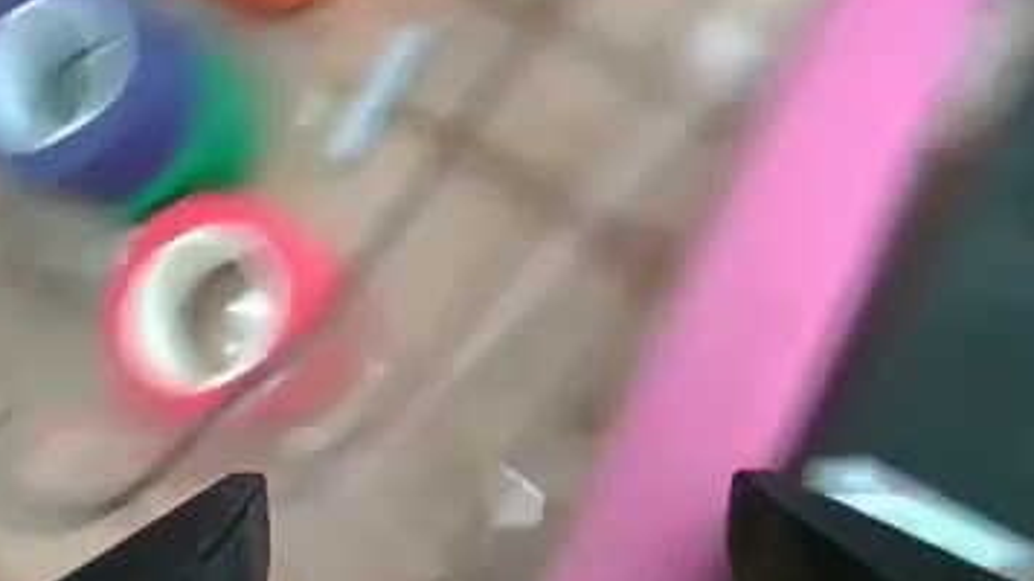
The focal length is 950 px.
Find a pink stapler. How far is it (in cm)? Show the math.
Position in the image: (753, 321)
Opposite edges: (677, 290), (836, 361)
Size in pixels = √((836 − 677)² + (361 − 290)²) = 174 px
Physical size ≈ 3.3 cm
Depth = focal length × physical size ÷ size in pixels = 950 × 3.3 ÷ 174 = 18.0 cm
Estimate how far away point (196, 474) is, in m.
0.276
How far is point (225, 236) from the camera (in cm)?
25.4
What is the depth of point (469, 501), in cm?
25.5
